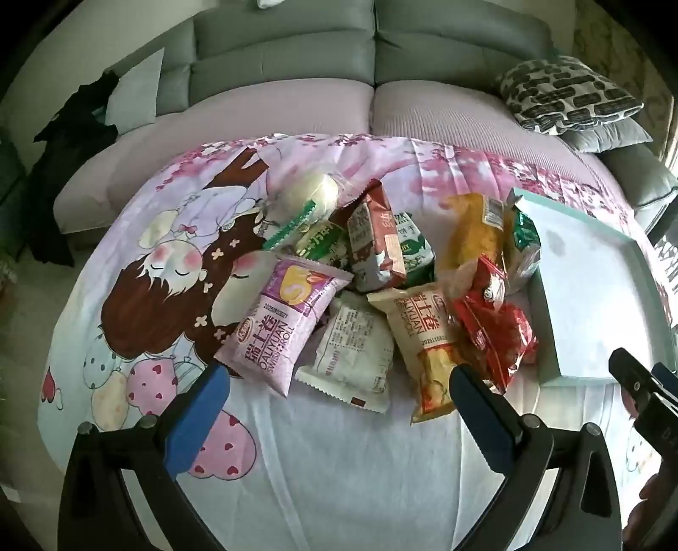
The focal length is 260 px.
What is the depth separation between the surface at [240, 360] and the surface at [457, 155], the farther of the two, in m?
0.169 metres.
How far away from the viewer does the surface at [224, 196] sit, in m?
0.288 metres.
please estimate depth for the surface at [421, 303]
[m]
0.172 metres.
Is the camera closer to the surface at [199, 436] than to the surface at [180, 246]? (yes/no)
Yes.
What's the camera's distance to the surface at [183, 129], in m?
0.523 metres.
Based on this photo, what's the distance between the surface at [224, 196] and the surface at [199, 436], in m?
0.290 metres.
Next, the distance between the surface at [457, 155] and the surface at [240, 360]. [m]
0.400 metres.
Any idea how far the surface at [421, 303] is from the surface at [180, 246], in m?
0.256 metres.
